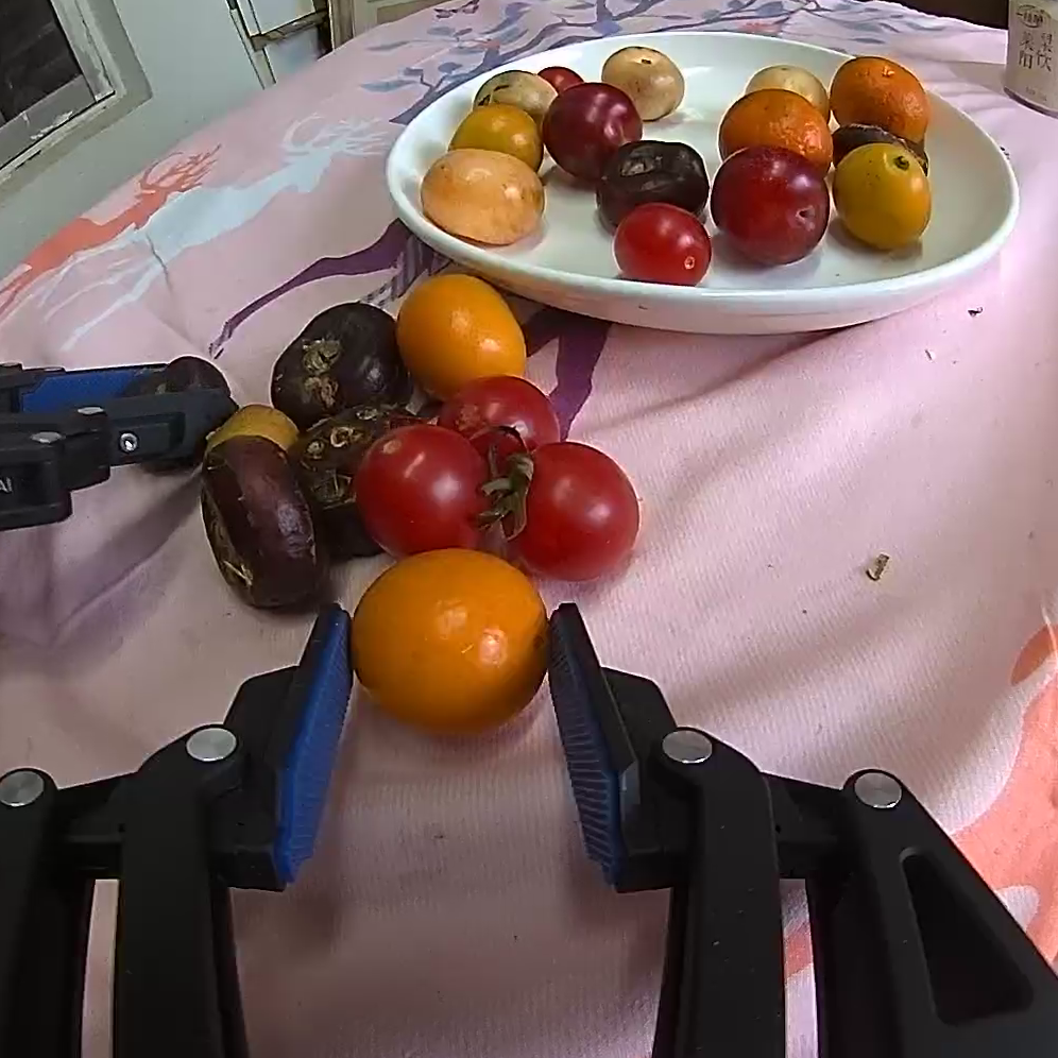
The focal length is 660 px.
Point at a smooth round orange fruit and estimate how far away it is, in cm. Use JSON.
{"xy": [450, 632], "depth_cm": 10.8}
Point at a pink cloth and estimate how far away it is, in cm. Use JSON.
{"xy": [900, 436], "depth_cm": 14.4}
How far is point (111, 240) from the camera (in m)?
0.36
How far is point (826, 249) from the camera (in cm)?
19.1
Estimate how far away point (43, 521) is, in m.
0.13
